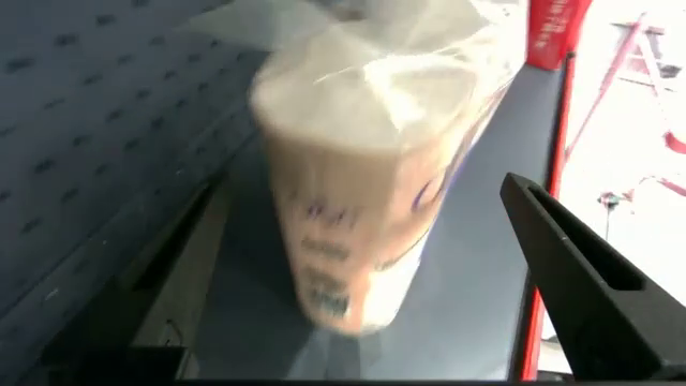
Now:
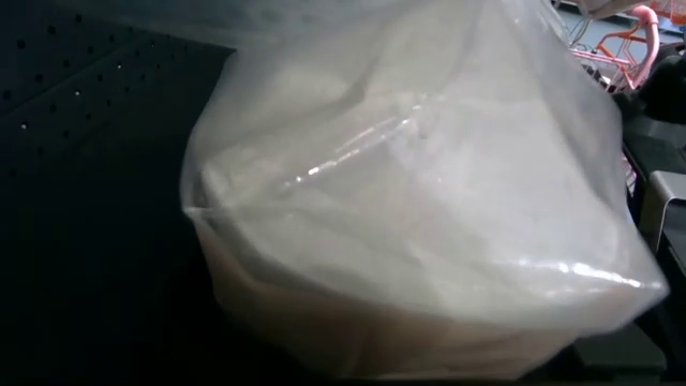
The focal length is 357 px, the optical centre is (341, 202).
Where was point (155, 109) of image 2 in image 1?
hidden
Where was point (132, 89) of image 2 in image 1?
hidden
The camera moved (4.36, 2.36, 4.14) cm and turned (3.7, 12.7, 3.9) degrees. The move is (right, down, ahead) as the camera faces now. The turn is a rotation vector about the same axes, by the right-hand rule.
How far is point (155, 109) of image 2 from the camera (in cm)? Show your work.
Same point in image 1: hidden, so can't triangulate
Estimated depth ~ 34.9 cm
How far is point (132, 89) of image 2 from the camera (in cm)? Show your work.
Same point in image 1: hidden, so can't triangulate
Estimated depth ~ 34.7 cm
